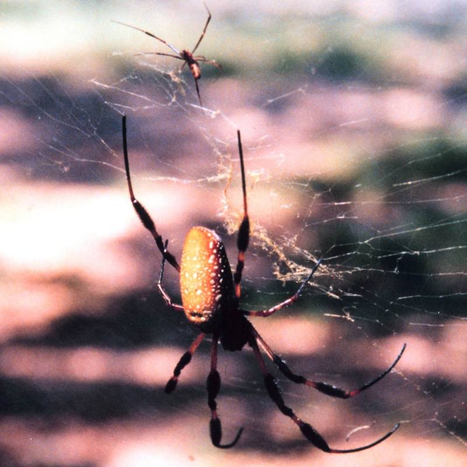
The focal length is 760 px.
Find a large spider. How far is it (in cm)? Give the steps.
Position in the image: (227, 314)
Edge pixels: (122, 121), (323, 450)
Span in the image = √((323 - 122)² + (450 - 121)²) = 386 px
True span ≈ 8.0 cm
Depth = focal length · true span / span in the image = 760 · 8.0 / 386 = 15.8 cm
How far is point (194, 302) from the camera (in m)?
0.155
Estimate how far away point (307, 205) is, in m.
0.223
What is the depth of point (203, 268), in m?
0.148
